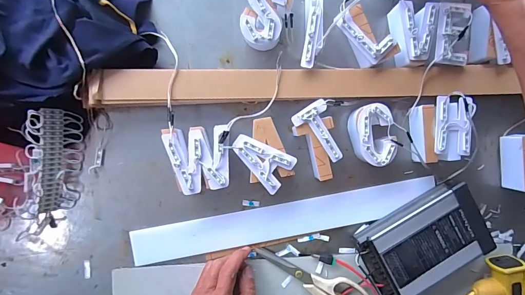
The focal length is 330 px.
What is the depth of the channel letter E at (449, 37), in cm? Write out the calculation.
Edge pixels: (456, 2), (450, 65)
Real span ≈ 8.9 cm
Apparent span = √((456 - 450)² + (65 - 2)²) = 63 px
Depth = focal length × real span / apparent span = 330 × 8.9 / 63 = 46.6 cm
